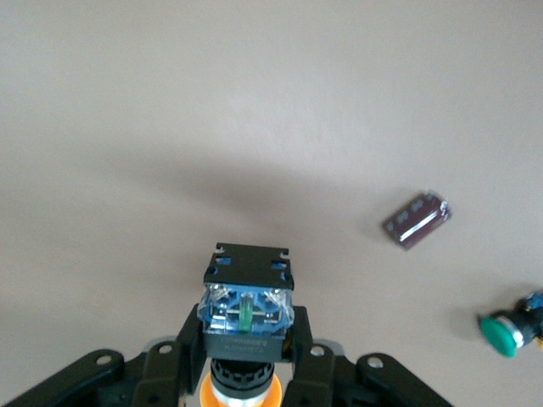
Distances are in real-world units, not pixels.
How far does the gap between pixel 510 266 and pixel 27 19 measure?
0.501 metres

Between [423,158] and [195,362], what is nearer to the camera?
[195,362]

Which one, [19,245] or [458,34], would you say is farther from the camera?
[19,245]

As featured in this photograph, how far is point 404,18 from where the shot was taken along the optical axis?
0.284m

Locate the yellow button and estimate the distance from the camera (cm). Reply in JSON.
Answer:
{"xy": [244, 318], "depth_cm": 13.0}

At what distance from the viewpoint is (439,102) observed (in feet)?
0.968

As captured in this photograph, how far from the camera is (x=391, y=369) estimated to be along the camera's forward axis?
105 mm

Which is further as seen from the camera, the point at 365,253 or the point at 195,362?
the point at 365,253

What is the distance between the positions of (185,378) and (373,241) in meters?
0.236

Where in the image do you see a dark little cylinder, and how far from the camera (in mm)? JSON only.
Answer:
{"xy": [416, 220], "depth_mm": 288}

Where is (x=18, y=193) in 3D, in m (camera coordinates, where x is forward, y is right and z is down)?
(0.308, -0.242, -0.010)

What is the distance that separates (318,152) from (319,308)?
0.154 meters

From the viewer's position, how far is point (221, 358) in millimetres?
136

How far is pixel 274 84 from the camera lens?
0.292m

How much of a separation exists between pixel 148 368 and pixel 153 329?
0.812 ft

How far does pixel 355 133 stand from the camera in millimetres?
299

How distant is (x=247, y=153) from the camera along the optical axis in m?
0.302

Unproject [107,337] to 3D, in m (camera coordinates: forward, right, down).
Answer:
(0.331, -0.169, 0.135)

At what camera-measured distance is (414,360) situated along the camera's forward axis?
1.104ft

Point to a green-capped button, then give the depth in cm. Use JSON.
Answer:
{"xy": [505, 332], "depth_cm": 30.4}
